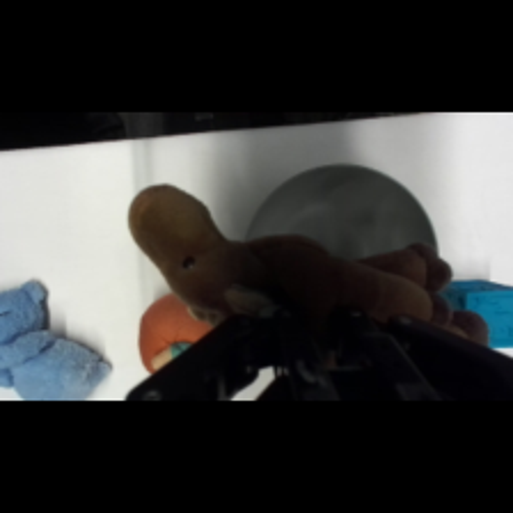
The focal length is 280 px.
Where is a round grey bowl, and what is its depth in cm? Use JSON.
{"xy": [356, 211], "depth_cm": 29.8}
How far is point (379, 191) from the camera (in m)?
0.276
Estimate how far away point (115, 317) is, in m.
0.328
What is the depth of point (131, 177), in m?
0.313
